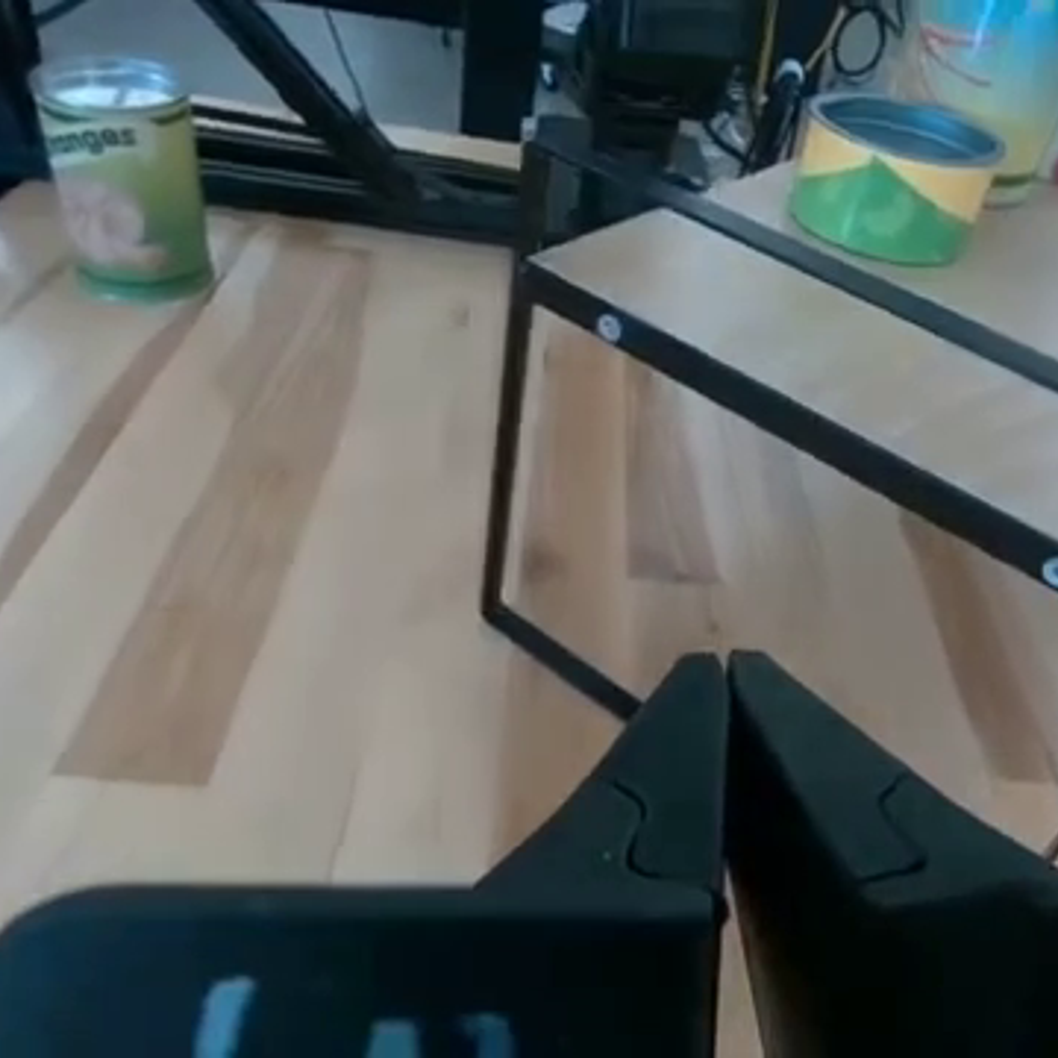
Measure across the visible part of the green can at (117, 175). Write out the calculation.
Actual size ≈ 6.7 cm
Edges: (53, 185), (198, 164)
Size in the image = √((198 − 53)² + (185 − 164)²) = 147 px
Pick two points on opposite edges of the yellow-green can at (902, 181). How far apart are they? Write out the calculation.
Actual size ≈ 6.0 cm
Edges: (798, 158), (981, 199)
Size in the image = √((981 − 798)² + (199 − 158)²) = 188 px
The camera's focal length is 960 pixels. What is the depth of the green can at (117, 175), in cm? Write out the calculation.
Distance from the camera = focal length × actual size / size in the image = 960 × 6.7 / 147 = 43.8 cm
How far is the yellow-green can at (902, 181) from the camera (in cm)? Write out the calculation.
Distance from the camera = focal length × actual size / size in the image = 960 × 6.0 / 188 = 30.6 cm
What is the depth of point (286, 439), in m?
0.43
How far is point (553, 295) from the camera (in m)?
0.27
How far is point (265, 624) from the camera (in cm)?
34.6
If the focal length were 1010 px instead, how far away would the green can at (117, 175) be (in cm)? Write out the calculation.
Distance from the camera = focal length × actual size / size in the image = 1010 × 6.7 / 147 = 46.0 cm
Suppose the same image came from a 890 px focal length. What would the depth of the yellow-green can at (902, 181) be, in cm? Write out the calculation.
Distance from the camera = focal length × actual size / size in the image = 890 × 6.0 / 188 = 28.4 cm
